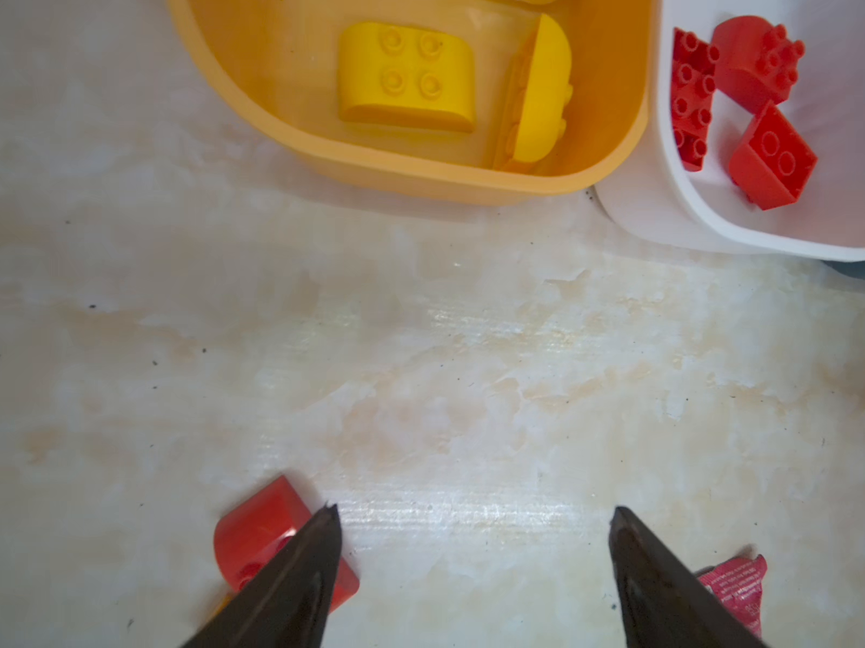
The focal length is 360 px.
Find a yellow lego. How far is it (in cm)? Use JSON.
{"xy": [404, 68], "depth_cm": 15.8}
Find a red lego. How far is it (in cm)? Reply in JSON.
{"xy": [772, 163], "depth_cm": 21.1}
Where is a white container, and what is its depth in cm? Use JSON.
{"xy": [855, 106], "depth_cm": 20.2}
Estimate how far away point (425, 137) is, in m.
0.180
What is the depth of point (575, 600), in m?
0.209
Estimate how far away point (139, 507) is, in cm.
15.7
